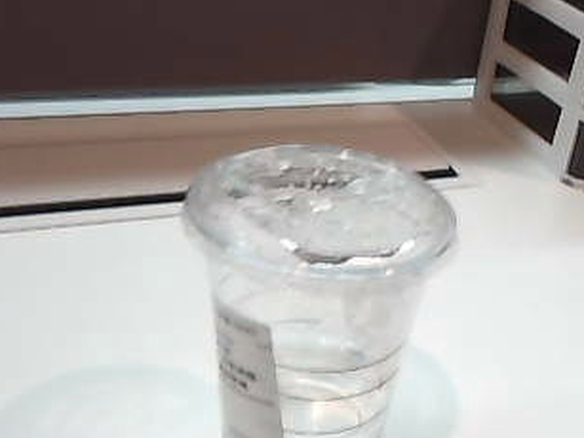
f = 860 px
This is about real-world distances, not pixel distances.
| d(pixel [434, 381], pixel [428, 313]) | 6.0 centimeters. |
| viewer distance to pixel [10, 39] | 61.3 centimeters. |
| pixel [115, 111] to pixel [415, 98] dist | 25.0 centimeters. |
